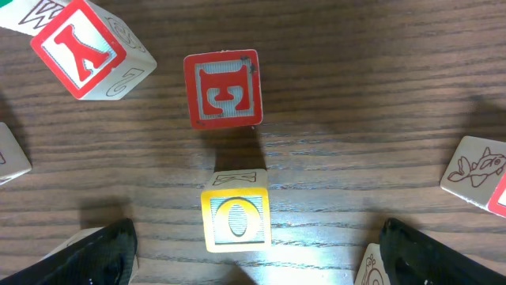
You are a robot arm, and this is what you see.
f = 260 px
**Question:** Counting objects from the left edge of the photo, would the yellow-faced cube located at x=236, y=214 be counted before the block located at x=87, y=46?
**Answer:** No

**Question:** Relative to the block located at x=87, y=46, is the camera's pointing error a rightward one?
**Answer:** Yes

